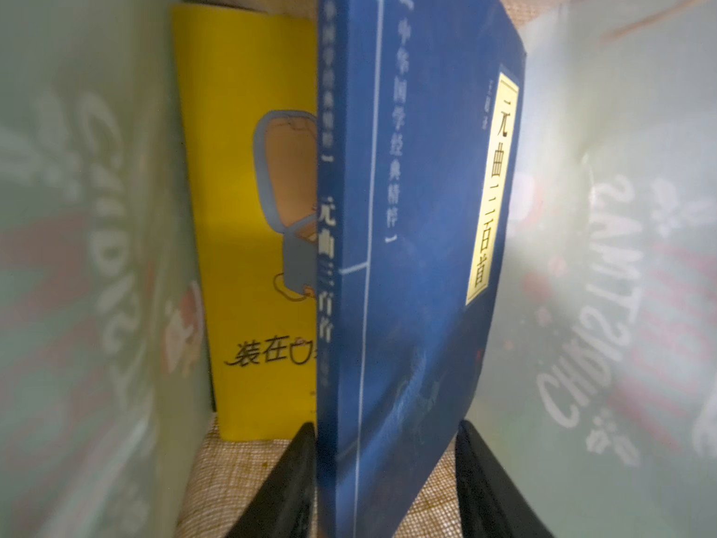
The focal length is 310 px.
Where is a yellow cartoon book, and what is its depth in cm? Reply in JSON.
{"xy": [245, 55], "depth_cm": 13.4}
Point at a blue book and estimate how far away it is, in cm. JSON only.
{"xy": [420, 42], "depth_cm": 7.1}
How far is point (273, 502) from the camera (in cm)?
6.5
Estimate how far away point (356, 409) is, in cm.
8.3
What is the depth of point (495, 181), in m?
0.133
